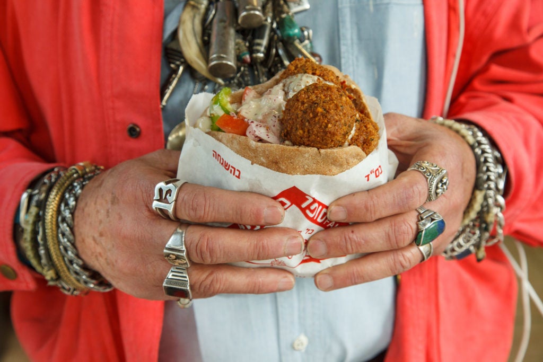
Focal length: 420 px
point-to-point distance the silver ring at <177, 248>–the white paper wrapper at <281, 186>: 76 mm
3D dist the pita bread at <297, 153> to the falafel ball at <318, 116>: 23 mm
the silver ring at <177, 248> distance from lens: 257 mm
